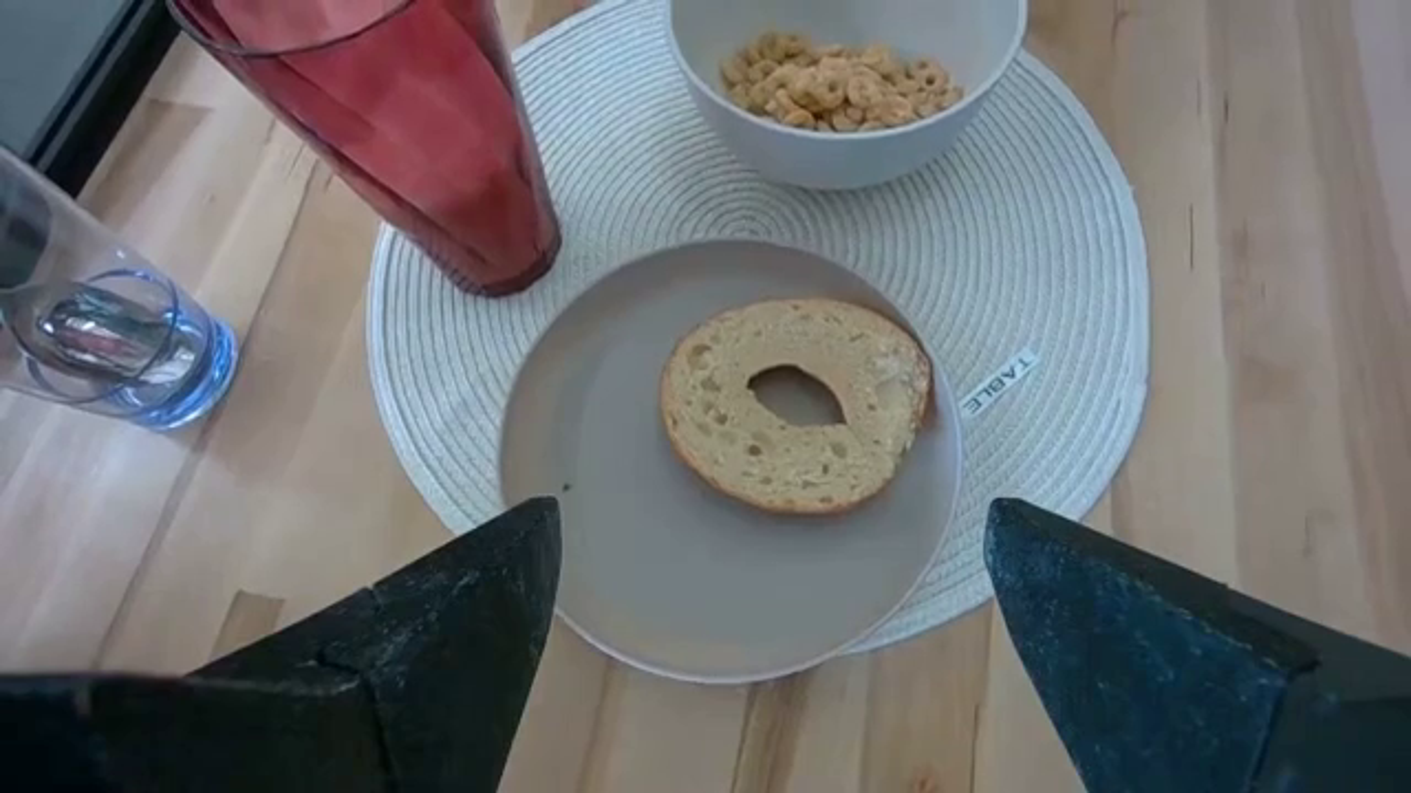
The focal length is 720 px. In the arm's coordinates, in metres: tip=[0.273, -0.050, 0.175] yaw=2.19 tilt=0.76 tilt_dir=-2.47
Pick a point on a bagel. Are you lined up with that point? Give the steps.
Bagel: pixel (799, 402)
Spot straight below the gripper: (763, 640)
Gap right in the picture ≈ 0.018 m
Gap up in the picture ≈ 0.096 m
Picture right, in the arm's axes = (cos(yaw), sin(yaw)) = (cos(2.19), sin(2.19)) = (-0.580, 0.814)
Picture up, in the arm's axes = (-sin(yaw), cos(yaw)) = (-0.814, -0.580)
Move = gap right * picture right + gap up * picture up = 0.018 * (-0.580, 0.814) + 0.096 * (-0.814, -0.580) = (-0.089, -0.041) m
Goal = tip + move = (0.273, -0.050) + (-0.089, -0.041) = (0.184, -0.091) m
Length of the move = sqrt((-0.089)^2 + (-0.041)^2) = 0.098 m
Lined up (within 0.02 m)? 0.098 >= 0.02, so no
